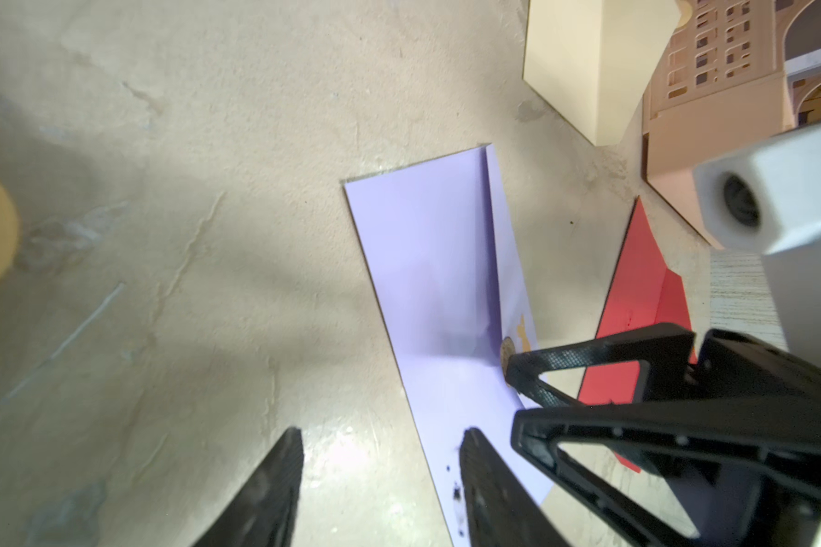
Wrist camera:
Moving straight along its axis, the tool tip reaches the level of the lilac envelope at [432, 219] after 9.0 centimeters.
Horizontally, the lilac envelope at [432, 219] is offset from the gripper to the right.
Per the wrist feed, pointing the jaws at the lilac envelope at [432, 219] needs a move up.
